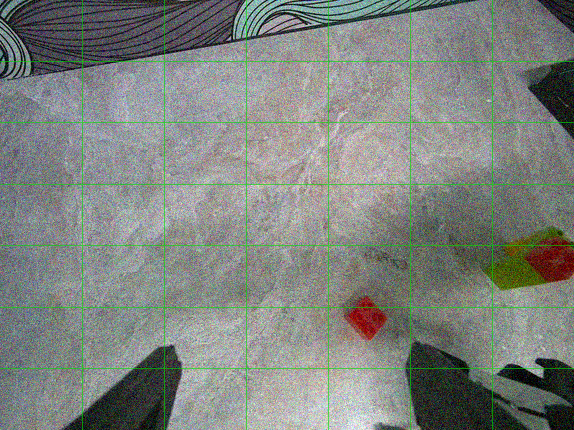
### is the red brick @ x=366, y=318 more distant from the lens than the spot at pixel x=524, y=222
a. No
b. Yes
a.

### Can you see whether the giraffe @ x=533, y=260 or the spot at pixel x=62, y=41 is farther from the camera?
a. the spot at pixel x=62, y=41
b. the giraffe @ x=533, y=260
a.

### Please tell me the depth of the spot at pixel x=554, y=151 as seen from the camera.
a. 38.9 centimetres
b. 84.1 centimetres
a.

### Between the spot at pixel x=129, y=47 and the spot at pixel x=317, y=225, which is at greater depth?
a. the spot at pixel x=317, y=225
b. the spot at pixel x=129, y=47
b.

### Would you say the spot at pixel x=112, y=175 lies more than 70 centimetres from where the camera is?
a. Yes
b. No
b.

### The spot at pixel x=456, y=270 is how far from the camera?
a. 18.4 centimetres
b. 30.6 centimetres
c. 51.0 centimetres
b.

